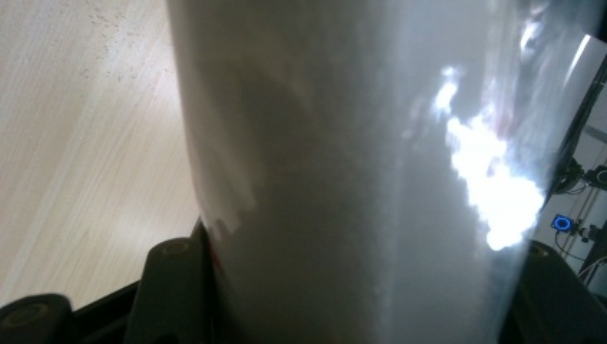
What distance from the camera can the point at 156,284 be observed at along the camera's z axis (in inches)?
2.48

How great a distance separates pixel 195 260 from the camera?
71 millimetres

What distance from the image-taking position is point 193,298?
60 millimetres

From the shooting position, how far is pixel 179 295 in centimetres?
6.1

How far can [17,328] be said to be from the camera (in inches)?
2.09

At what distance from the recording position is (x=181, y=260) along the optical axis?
7.1cm

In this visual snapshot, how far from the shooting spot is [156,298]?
6.0 cm

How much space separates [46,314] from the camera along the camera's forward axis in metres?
0.06

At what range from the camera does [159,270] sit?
0.07m
